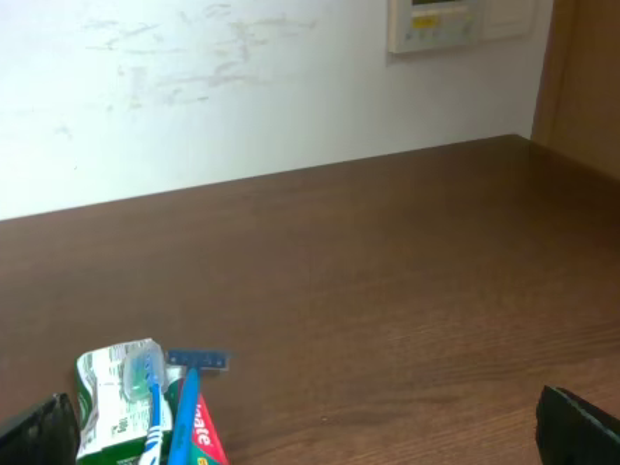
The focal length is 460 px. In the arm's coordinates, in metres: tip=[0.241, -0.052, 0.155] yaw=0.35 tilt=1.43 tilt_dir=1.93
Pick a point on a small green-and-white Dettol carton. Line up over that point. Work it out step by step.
Small green-and-white Dettol carton: pixel (112, 418)
Where the gripper would land: below the picture
Gap right in the picture ≈ -0.116 m
Gap up in the picture ≈ 0.111 m
Picture right, in the arm's axes = (cos(yaw), sin(yaw)) = (cos(0.35), sin(0.35)) = (0.939, 0.343)
Picture up, in the arm's axes = (-sin(yaw), cos(yaw)) = (-0.343, 0.939)
Move = gap right × picture right + gap up × picture up = -0.116 × (0.939, 0.343) + 0.111 × (-0.343, 0.939) = (-0.147, 0.064) m
Target = tip + move = (0.241, -0.052) + (-0.147, 0.064) = (0.094, 0.012) m
Length of the move = √((-0.147)² + 0.064²) = 0.160 m
Already lined up (within 0.02 m)? 0.160 ≥ 0.02, so no
